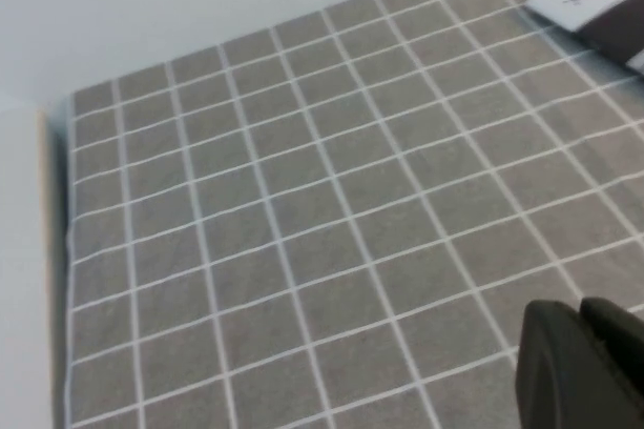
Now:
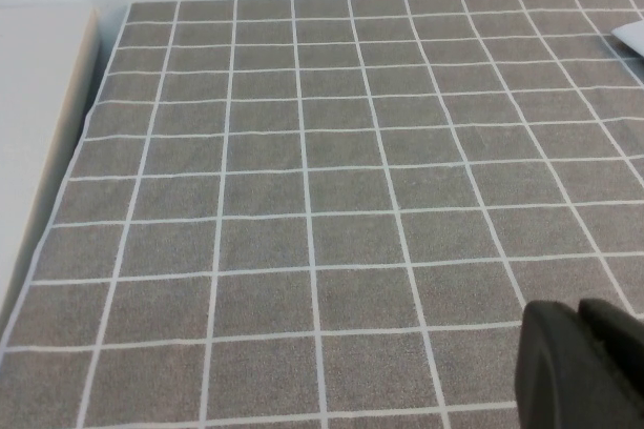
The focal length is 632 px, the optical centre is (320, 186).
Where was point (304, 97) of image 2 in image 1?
[259, 158]
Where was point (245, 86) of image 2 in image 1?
[202, 162]
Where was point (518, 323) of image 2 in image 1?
[498, 353]
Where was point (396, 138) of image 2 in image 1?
[352, 182]
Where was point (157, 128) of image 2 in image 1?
[134, 232]
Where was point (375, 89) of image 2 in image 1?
[322, 131]
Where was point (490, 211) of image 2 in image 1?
[452, 241]
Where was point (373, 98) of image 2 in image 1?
[322, 141]
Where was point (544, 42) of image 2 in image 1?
[465, 31]
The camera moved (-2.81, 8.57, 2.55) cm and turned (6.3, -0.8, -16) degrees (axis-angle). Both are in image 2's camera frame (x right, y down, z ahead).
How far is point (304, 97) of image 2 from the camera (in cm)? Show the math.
Match in image 1: (259, 158)
Lens distortion: small
Without the rotation = (259, 158) rotated by (-6.3, 0.8, 16) degrees = (268, 212)
Shift in y = 212 - 97 = 115 px
Pixels from centre = 212 - 186 = 26 px
Depth = (focal length × move down - pixels from centre × move ahead) / shift = (632 × 8.57 - 26 × 2.55) / 115 = (5416.24 - 66.3) / 115 = 5349.94 / 115 = 46.5 cm
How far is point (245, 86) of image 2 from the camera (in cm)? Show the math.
Match in image 1: (202, 162)
Lens distortion: small
Without the rotation = (202, 162) rotated by (-6.3, 0.8, 16) degrees = (213, 200)
Shift in y = 200 - 86 = 114 px
Pixels from centre = 200 - 186 = 14 px
Depth = (focal length × move down - pixels from centre × move ahead) / shift = (632 × 8.57 - 14 × 2.55) / 114 = (5416.24 - 35.7) / 114 = 5380.54 / 114 = 47.2 cm
